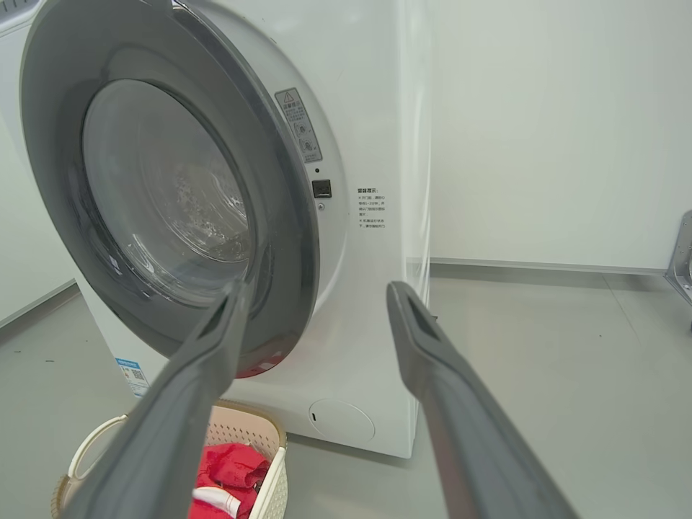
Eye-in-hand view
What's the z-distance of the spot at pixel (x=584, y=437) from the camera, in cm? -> 63.4 centimeters
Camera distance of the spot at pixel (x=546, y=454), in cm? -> 60.7 centimeters
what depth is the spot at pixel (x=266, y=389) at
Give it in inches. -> 23.3 inches
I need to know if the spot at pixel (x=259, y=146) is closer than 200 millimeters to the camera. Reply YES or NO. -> NO
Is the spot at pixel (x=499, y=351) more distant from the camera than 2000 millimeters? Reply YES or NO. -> NO
